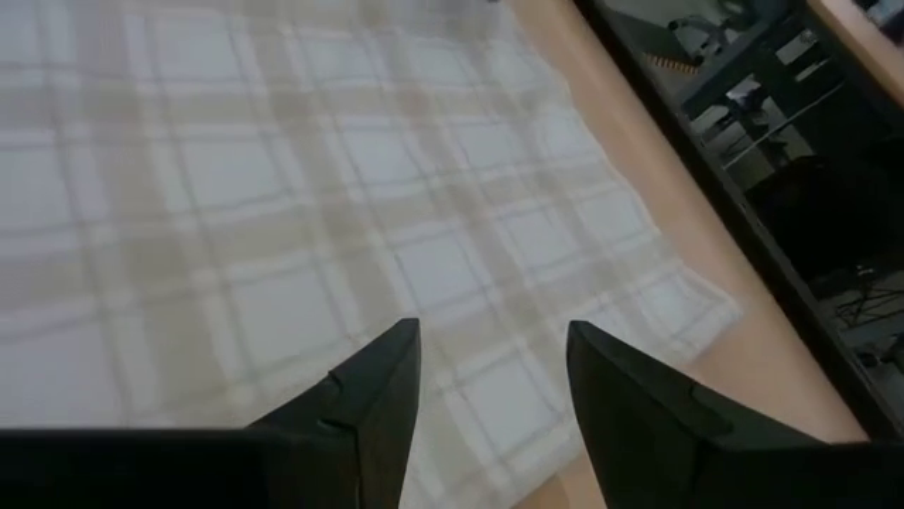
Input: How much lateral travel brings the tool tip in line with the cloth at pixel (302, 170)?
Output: Left 9 cm.
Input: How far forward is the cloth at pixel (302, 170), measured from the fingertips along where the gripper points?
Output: 13 cm.
